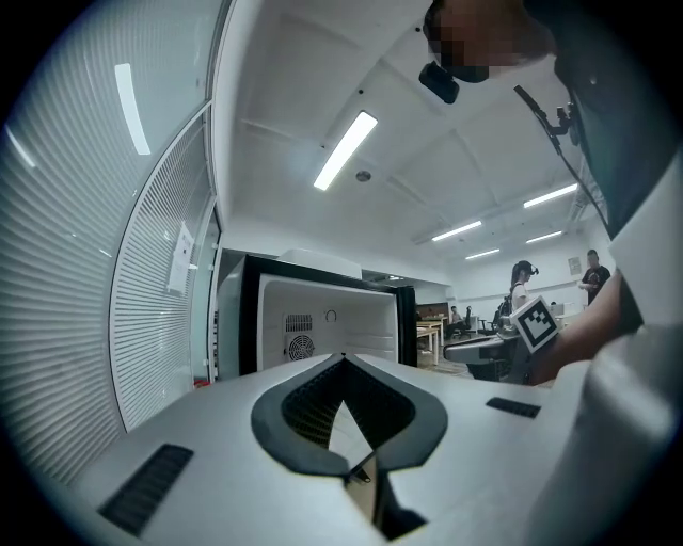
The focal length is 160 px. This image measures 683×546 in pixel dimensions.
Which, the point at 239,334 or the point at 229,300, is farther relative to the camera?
the point at 229,300

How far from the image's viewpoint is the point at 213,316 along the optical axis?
80.67 inches

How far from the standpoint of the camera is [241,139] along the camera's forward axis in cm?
159.2

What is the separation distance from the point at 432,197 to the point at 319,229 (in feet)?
8.29

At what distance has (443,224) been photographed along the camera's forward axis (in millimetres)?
3715

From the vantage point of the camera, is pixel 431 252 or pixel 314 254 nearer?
pixel 314 254

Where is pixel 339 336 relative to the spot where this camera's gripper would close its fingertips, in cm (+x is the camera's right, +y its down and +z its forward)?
(-1.1, 16.3, 44.1)

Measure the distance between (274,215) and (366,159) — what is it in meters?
1.93

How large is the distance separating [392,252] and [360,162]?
252.6cm

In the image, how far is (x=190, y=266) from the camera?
3.642 ft

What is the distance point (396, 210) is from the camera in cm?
340.3

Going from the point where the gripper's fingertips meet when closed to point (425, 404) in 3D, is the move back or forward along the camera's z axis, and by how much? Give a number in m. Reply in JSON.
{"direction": "back", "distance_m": 0.060}

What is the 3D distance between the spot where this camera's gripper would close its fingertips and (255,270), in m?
0.15

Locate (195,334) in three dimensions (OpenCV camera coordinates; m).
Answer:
(-1.738, 0.707, 1.488)

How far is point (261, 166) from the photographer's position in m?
2.18

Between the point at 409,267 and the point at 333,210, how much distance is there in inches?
107.09

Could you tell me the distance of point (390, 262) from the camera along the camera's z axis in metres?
4.12

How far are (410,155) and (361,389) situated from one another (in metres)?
3.12

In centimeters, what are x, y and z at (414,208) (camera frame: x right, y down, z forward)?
(166.5, -151.9, 329.7)

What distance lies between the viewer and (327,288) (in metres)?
0.28

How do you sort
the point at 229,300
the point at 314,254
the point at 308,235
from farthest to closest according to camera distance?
the point at 308,235, the point at 314,254, the point at 229,300

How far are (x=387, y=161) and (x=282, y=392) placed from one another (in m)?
3.10

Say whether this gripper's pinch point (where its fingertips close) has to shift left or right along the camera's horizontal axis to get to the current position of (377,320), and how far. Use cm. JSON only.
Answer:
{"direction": "right", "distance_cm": 10.4}

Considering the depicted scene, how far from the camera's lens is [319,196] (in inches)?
119.90

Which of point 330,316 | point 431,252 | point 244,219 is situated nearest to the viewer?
point 330,316

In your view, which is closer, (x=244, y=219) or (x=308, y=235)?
(x=244, y=219)

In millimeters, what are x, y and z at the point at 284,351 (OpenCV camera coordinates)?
(-153, 207, 403)
